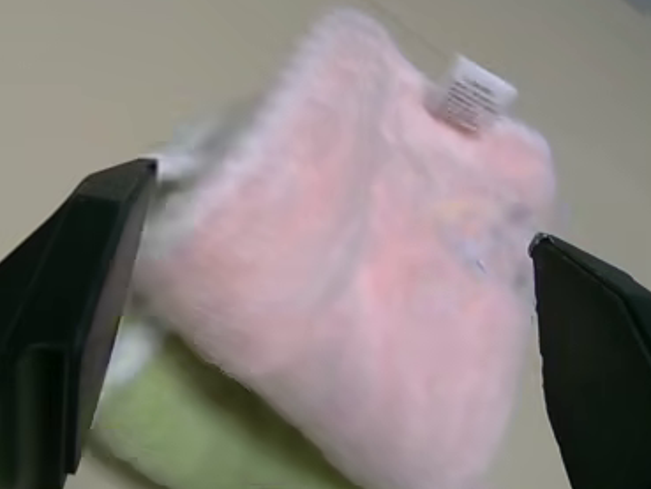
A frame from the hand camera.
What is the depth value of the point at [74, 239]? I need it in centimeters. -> 9.4 centimeters
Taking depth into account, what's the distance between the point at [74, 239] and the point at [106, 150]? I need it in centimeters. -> 15.1 centimeters
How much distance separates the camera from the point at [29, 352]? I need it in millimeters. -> 77 millimeters
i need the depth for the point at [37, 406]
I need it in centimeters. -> 8.2 centimeters
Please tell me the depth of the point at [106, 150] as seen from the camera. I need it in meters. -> 0.236 meters
